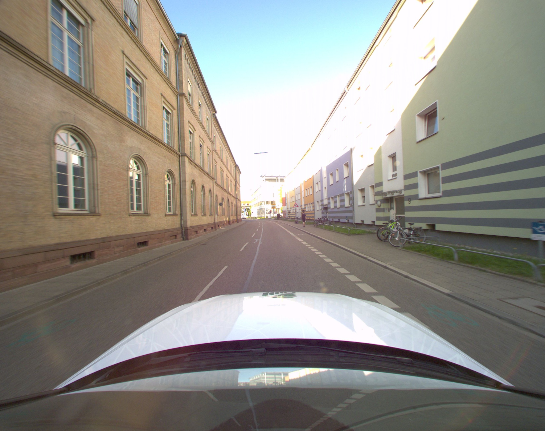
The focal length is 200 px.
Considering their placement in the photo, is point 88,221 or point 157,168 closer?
point 88,221

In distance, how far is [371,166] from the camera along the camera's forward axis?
1451cm

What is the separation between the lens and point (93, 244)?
7.04m

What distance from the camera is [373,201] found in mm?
14803

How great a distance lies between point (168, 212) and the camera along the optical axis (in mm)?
12940

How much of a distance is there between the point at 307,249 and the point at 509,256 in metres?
6.19

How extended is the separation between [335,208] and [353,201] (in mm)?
5169

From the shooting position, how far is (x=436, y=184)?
9.44 metres

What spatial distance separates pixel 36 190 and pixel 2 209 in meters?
0.87

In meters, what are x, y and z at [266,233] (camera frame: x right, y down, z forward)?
(-0.81, 1.62, 17.36)

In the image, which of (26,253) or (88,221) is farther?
(88,221)

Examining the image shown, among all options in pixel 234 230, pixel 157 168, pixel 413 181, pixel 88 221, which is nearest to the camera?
pixel 88 221

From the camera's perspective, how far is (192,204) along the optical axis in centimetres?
1662

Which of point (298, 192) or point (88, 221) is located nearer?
point (88, 221)

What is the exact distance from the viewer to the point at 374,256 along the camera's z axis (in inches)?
286

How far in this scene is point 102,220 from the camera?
7537mm

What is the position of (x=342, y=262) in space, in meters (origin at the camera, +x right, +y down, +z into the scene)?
(2.17, 1.57, 6.70)

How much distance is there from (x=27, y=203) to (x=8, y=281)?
188 centimetres

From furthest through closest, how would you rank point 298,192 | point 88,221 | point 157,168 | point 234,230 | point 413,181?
point 298,192 → point 234,230 → point 157,168 → point 413,181 → point 88,221

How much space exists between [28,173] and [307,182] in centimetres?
3400

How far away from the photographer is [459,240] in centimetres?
810

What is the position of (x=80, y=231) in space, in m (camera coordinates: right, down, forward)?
(-6.40, 0.54, 6.65)

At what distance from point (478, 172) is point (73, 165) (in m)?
13.8
